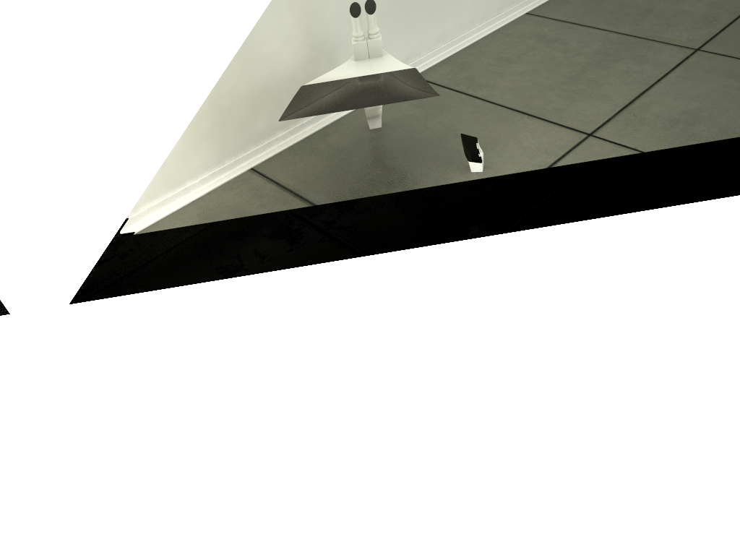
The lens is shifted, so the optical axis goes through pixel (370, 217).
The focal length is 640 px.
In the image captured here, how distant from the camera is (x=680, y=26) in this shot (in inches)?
79.3

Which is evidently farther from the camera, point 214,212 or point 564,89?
point 564,89

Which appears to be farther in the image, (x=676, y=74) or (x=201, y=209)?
(x=676, y=74)

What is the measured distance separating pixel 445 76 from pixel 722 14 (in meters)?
0.94

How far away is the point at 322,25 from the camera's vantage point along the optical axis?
65.9 inches

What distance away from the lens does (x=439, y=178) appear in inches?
59.7

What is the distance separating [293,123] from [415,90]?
0.37 metres

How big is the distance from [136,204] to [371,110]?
0.63m

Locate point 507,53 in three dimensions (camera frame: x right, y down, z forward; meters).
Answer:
(0.43, -0.52, 2.01)

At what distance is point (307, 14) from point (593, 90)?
31.7 inches

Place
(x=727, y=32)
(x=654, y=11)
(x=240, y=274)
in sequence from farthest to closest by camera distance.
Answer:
(x=654, y=11)
(x=727, y=32)
(x=240, y=274)

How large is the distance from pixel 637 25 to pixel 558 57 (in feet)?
1.10

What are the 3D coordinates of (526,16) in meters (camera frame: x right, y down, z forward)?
(0.54, -0.70, 2.22)

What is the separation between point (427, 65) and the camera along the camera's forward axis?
2.00 meters

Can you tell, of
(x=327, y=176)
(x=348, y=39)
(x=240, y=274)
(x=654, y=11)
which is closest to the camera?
(x=240, y=274)

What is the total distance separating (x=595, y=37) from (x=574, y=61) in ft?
0.61

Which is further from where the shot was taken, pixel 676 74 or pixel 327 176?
pixel 676 74

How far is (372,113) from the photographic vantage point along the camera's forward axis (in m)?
1.69

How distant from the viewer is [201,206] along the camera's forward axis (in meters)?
1.54

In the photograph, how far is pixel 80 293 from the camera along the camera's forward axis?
4.85ft

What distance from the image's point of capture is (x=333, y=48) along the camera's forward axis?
1.73 meters

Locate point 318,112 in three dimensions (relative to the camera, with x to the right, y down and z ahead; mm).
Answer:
(-123, -250, 1521)

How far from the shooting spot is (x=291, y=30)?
161 centimetres
